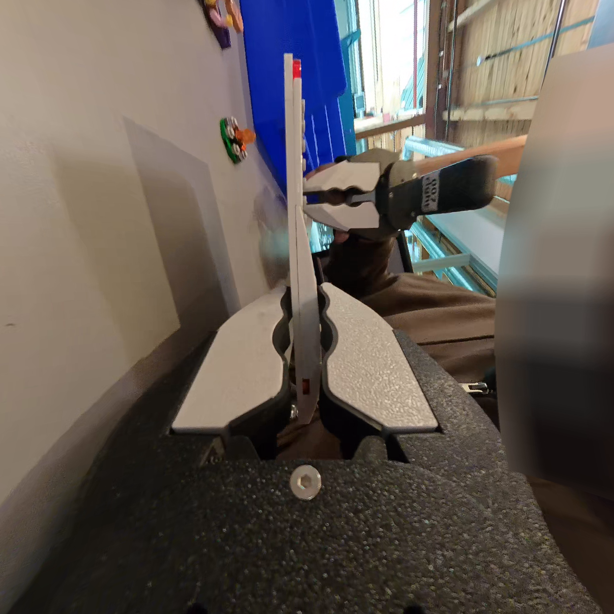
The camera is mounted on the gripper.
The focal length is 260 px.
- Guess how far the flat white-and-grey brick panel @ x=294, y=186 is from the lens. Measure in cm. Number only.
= 11.2
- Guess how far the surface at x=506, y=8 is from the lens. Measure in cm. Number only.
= 323.5
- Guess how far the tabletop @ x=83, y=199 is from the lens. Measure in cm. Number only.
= 8.3
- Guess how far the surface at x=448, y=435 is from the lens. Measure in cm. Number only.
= 6.2
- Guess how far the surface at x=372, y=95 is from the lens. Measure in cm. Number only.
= 492.7
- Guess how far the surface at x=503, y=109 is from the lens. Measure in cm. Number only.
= 334.1
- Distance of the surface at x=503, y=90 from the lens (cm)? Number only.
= 348.4
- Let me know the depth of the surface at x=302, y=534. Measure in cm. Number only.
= 4.3
